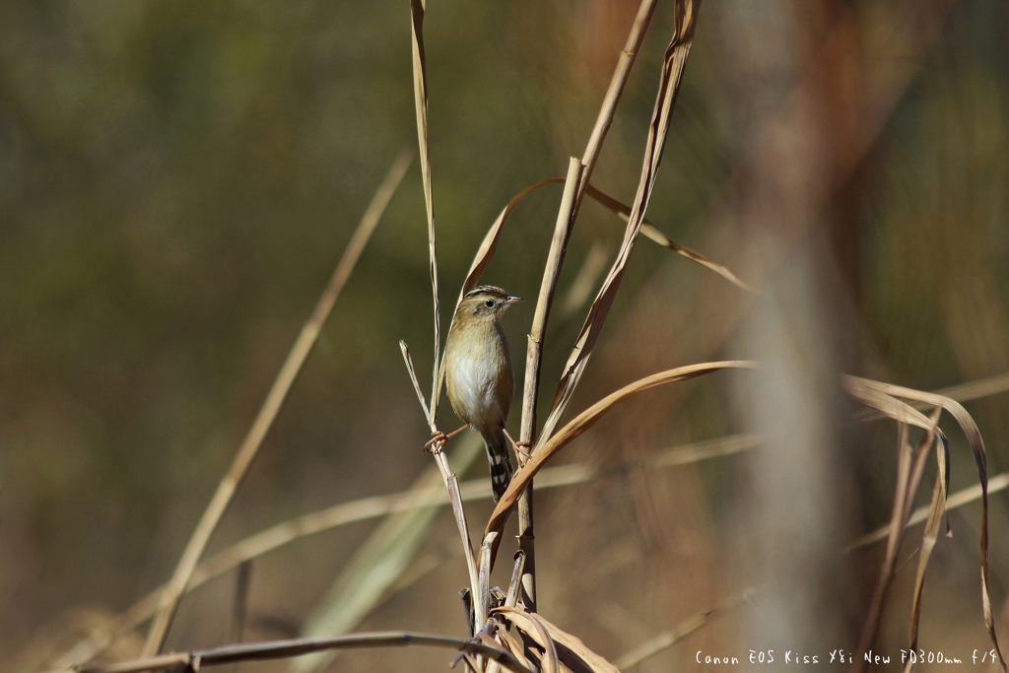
The scene depth at the vertical plant stalk near <270, 408> is 20 inches.
Of the pair point <815, 440> and point <992, 391>, the one farther out is point <992, 391>.
The curled dry leaf near <589, 421> appears at a camera distance of 14 inches.
